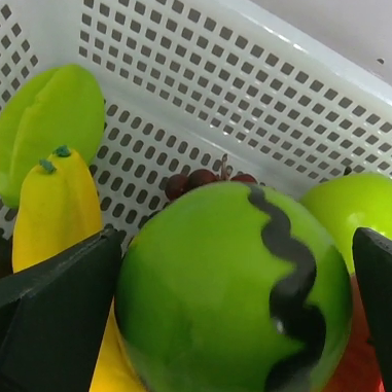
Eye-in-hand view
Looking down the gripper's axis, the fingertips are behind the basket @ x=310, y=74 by five inches.
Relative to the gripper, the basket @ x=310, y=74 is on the right.
